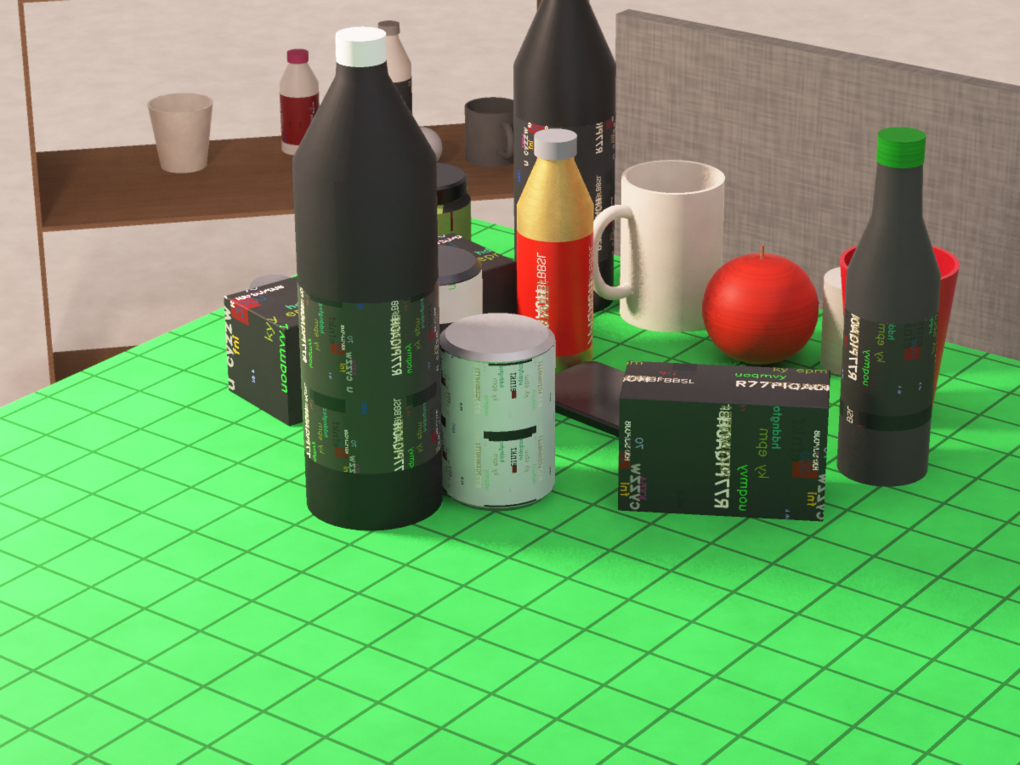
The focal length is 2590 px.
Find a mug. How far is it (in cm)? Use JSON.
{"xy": [665, 243], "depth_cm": 189.5}
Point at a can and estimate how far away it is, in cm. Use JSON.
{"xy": [497, 411], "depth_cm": 162.3}
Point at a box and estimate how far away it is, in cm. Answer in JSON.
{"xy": [723, 440], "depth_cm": 162.6}
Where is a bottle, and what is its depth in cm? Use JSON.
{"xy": [557, 248], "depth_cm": 181.1}
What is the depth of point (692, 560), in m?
1.594
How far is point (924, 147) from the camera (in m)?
1.615
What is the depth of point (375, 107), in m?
1.542
